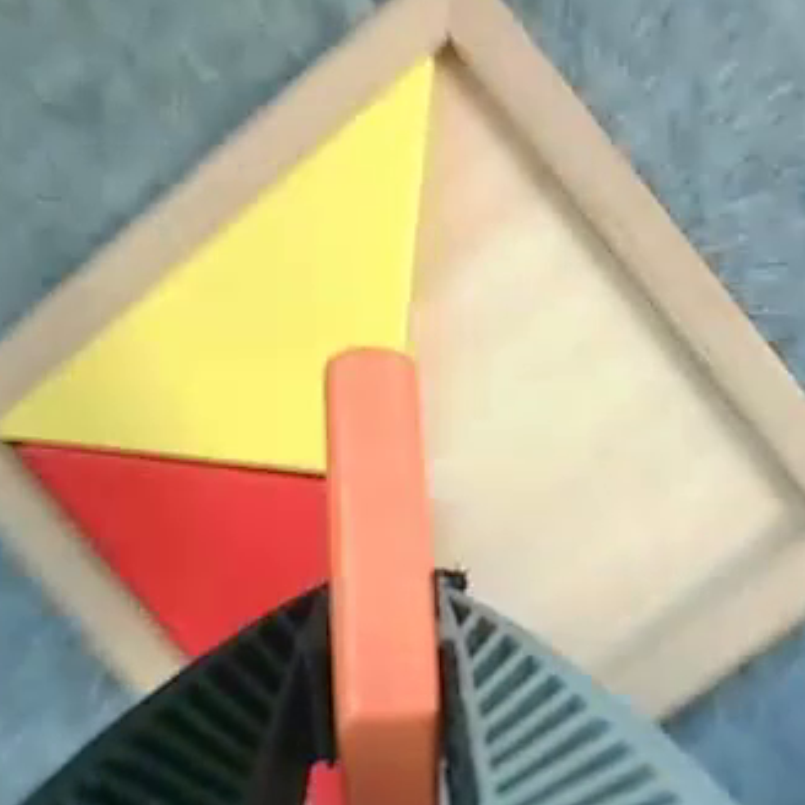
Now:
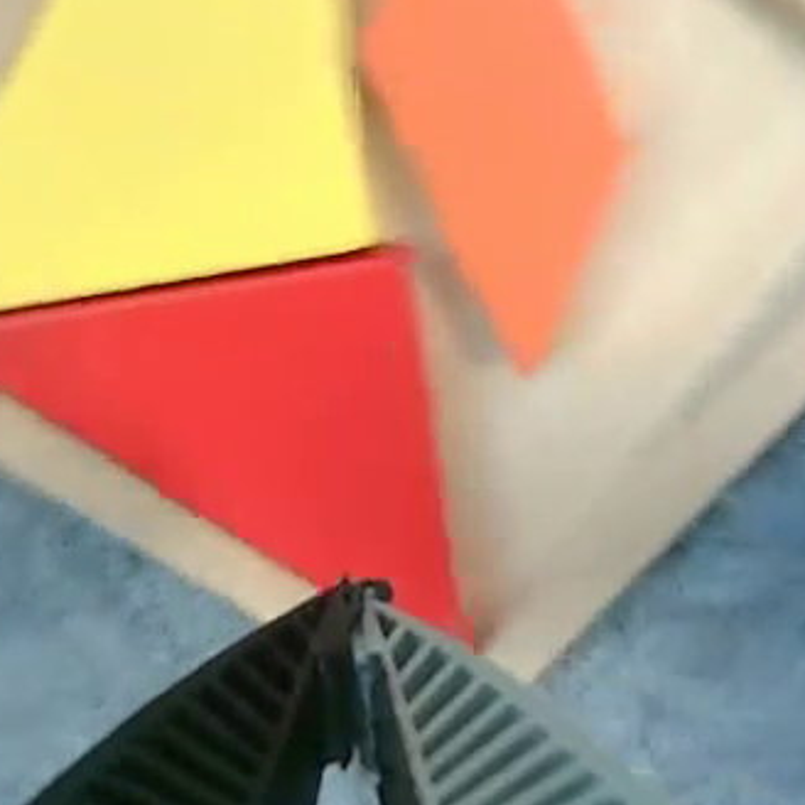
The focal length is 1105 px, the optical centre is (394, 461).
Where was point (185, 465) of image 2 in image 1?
[184, 604]
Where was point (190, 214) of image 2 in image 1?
[260, 410]
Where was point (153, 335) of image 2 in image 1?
[198, 492]
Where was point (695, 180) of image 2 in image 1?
[637, 496]
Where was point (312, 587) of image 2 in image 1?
hidden
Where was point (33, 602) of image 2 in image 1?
[4, 696]
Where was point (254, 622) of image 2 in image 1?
hidden
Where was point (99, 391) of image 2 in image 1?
[138, 525]
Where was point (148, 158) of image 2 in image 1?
[244, 362]
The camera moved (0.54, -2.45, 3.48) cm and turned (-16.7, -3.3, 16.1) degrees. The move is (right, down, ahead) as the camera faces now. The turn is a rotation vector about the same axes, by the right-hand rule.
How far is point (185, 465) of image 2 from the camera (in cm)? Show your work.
Same point in image 1: (184, 604)
Lens distortion: small
With the camera's turn undone = (184, 604) rotated by (16.7, 3.3, -16.1) degrees = (252, 327)
Parallax in y = 327 - 465 = -138 px
Pixels from centre = 327 - 461 = -134 px
Depth = (focal length * move down - pixels from centre * move ahead) / parallax = (1105 * (-2.45) - (-134) * 3.48) / (-138) = (-2707.25 - (-466.32)) / (-138) = -2240.93 / (-138) = 16.2 cm
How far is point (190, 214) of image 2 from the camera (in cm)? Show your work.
Same point in image 1: (260, 410)
Lens distortion: small
With the camera's turn undone = (260, 410) rotated by (16.7, 3.3, -16.1) degrees = (262, 112)
Parallax in y = 112 - 214 = -102 px
Pixels from centre = 112 - 461 = -349 px
Depth = (focal length * move down - pixels from centre * move ahead) / parallax = (1105 * (-2.45) - (-349) * 3.48) / (-102) = (-2707.25 - (-1214.52)) / (-102) = -1492.73 / (-102) = 14.6 cm
